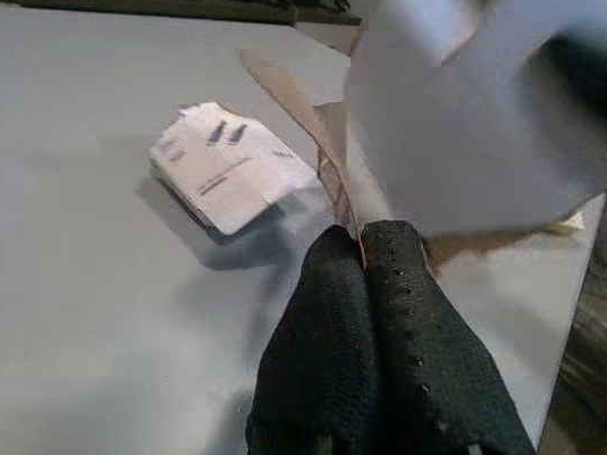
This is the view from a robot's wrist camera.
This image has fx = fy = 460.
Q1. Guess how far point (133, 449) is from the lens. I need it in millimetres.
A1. Around 200 mm.

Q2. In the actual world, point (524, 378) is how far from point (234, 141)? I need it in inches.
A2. Looks like 10.5 in.

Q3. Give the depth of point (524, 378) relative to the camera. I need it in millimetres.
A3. It's 317 mm away.

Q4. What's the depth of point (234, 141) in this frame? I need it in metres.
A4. That's 0.345 m.

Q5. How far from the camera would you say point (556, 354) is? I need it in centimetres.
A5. I'd estimate 35.0 cm.

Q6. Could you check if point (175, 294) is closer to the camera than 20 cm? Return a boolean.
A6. false

